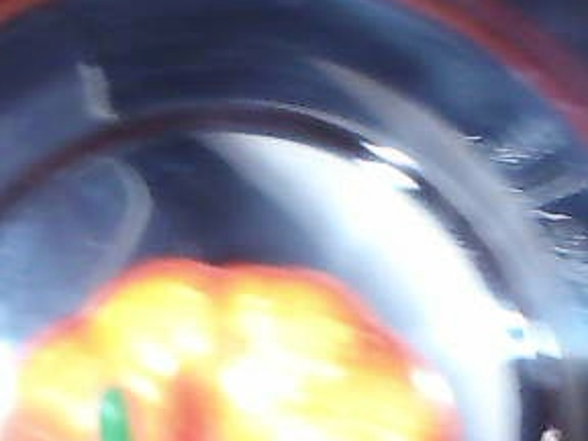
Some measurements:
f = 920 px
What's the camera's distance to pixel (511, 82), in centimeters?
17.8
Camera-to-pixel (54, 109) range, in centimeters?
17.9
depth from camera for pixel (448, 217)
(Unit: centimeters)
19.7
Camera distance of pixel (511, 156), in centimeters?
18.5
